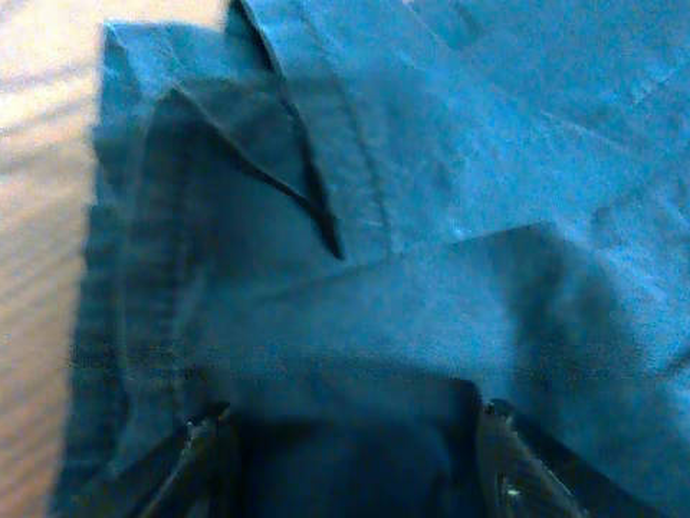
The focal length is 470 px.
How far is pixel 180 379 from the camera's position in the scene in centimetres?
11.5

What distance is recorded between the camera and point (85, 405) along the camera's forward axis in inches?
4.49

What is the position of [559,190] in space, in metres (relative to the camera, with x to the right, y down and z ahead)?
(0.067, -0.021, 0.142)

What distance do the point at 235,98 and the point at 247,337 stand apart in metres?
0.076

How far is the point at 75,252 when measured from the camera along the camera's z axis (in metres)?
0.133

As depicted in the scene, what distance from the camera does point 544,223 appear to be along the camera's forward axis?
0.445 ft

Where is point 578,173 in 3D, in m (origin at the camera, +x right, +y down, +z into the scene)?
(0.074, -0.027, 0.145)

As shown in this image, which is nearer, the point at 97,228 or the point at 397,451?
the point at 397,451

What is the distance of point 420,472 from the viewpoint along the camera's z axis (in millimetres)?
106

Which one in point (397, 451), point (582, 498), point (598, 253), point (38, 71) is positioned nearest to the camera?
point (582, 498)

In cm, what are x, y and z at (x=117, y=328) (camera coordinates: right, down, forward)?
(-5.8, 1.8, 12.1)

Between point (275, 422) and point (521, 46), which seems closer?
point (275, 422)

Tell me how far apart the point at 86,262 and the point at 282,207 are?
5.5 centimetres

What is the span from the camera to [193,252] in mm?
130

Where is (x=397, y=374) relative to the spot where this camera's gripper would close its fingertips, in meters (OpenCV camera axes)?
(0.011, -0.005, 0.020)

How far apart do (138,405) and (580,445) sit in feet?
0.348

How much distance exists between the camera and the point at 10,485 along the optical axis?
0.354 feet

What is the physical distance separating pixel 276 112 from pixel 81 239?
68mm

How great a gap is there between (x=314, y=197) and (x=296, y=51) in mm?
57

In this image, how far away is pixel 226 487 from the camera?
0.092m

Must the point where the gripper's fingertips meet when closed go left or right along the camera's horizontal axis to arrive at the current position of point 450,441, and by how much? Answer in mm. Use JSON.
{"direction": "right", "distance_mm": 22}

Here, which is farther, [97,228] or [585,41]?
[585,41]

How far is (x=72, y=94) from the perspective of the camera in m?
0.158

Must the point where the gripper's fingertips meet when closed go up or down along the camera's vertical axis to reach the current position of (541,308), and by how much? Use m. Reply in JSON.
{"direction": "up", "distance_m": 0.020}

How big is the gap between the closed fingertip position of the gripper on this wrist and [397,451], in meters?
0.019

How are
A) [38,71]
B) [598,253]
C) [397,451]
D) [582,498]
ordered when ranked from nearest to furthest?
[582,498]
[397,451]
[598,253]
[38,71]
